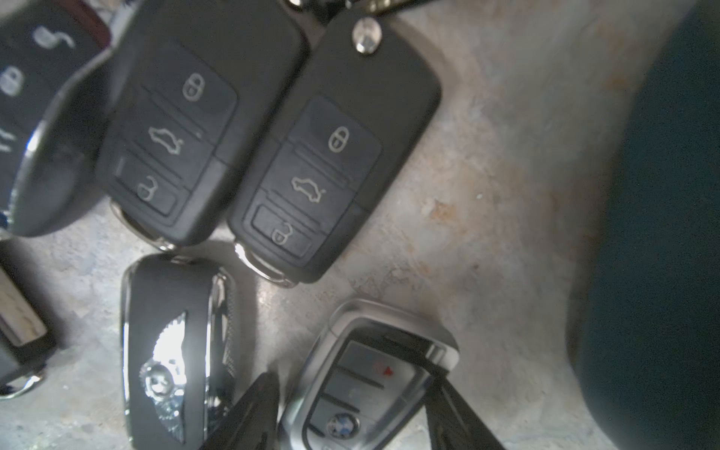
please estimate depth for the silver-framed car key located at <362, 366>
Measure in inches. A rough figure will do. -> 3 inches
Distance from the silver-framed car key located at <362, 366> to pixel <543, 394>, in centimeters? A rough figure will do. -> 8 centimeters
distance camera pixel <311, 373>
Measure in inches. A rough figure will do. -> 3 inches
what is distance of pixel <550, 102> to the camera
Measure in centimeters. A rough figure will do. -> 8 centimeters
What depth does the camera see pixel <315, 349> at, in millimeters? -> 88 millimeters
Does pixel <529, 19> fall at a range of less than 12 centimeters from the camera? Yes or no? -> yes
